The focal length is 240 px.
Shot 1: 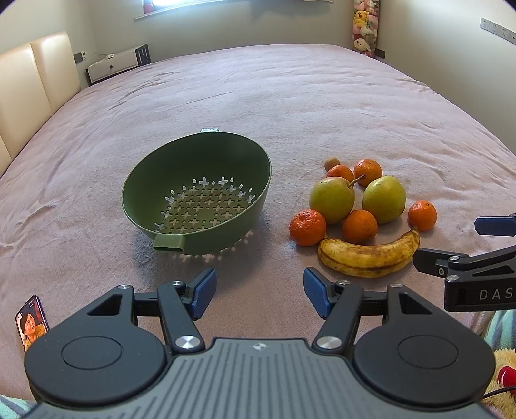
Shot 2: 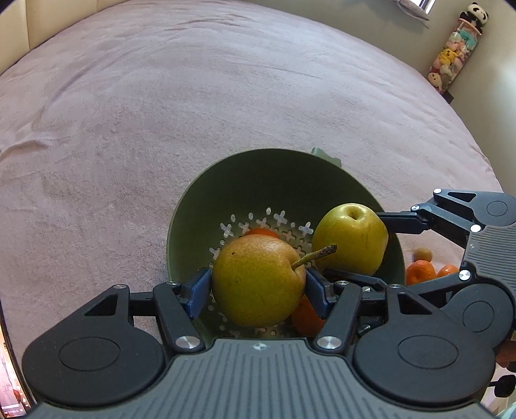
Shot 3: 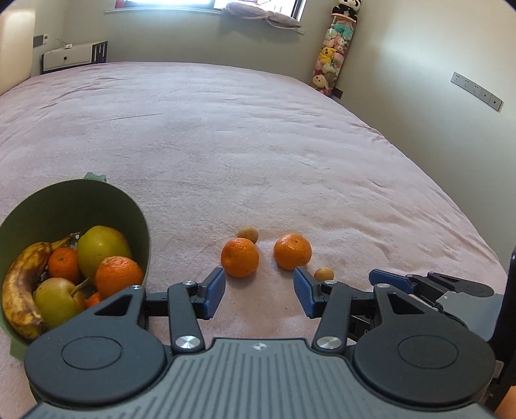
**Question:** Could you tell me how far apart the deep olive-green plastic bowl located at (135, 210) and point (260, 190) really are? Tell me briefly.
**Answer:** Approximately 22.4 cm.

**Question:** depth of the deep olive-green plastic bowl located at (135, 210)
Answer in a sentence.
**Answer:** It's about 21.4 cm away.

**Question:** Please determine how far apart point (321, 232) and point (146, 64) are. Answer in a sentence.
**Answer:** My estimate is 132.9 cm.

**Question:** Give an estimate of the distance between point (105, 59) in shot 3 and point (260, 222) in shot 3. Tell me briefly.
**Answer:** Somewhere around 210.8 cm.

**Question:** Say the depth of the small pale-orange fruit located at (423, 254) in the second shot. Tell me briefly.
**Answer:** Estimated at 26.8 cm.

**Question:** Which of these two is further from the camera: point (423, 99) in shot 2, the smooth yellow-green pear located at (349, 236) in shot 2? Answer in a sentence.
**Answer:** Point (423, 99) in shot 2 is more distant.

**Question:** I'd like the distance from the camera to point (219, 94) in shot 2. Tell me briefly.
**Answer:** Roughly 36.6 cm.

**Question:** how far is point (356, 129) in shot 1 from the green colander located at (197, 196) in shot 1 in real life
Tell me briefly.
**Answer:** Around 36.2 cm, point to point.

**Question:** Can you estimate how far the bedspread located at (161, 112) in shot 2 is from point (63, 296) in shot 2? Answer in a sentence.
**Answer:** They're about 27.5 cm apart.

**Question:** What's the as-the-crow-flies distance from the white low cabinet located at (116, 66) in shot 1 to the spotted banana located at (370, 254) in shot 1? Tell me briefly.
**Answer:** 205.9 cm

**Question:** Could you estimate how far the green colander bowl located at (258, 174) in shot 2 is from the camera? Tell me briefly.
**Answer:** 21.7 cm.

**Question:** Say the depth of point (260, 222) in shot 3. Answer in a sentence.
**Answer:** Its depth is about 34.1 cm.

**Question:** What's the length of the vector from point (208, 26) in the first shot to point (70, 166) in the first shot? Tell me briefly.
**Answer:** Somewhere around 192.4 cm.

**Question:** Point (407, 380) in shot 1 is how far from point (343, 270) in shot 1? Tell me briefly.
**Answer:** 21.8 cm or so.

